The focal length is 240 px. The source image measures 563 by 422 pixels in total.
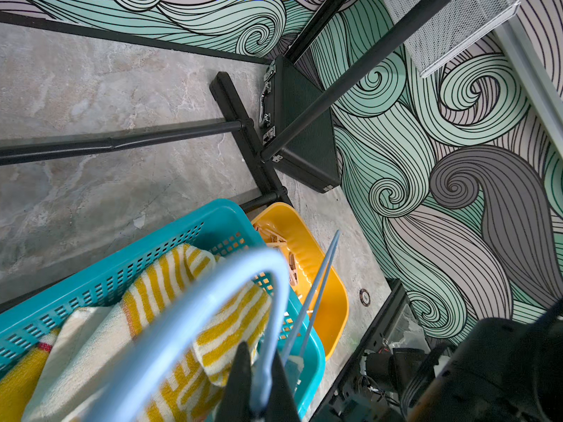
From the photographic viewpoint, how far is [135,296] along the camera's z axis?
23.8 cm

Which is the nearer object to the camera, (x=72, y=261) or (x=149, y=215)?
(x=72, y=261)

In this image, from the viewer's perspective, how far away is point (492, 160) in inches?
22.73

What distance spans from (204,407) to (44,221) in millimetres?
271

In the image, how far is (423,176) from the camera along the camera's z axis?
66.3cm

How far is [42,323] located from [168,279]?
0.380ft

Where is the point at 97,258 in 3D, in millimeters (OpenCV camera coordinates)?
(-237, 57, 280)

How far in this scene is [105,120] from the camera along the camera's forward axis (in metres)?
0.340

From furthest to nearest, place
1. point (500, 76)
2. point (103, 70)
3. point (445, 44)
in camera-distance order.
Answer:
point (500, 76)
point (445, 44)
point (103, 70)

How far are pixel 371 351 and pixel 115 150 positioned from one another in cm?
62.1

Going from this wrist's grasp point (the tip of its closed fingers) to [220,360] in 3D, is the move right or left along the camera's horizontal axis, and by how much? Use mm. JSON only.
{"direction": "left", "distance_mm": 44}

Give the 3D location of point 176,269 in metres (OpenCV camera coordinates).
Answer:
(-0.132, 0.068, 0.282)

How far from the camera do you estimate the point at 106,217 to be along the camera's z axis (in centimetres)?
30.1

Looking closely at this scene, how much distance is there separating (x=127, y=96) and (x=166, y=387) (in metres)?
0.406

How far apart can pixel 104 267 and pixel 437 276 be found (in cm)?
79.2

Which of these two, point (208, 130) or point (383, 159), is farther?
point (383, 159)

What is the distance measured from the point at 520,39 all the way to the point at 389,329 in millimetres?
615

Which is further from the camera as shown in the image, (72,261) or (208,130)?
(208,130)

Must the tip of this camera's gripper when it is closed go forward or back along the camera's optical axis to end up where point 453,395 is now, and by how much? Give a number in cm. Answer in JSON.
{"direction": "forward", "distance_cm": 6.3}

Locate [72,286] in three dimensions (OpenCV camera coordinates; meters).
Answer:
(-0.179, 0.060, 0.183)

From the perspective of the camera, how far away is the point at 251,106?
22.86 inches

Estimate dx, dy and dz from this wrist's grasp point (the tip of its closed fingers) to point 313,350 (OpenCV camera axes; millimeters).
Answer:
(53, 130, 240)

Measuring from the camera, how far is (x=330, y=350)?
1.312 feet

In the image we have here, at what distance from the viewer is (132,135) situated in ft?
1.109

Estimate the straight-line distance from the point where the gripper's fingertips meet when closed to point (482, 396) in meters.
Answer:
0.148

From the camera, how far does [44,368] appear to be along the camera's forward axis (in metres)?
0.188

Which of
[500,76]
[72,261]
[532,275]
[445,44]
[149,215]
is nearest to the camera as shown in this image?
[72,261]
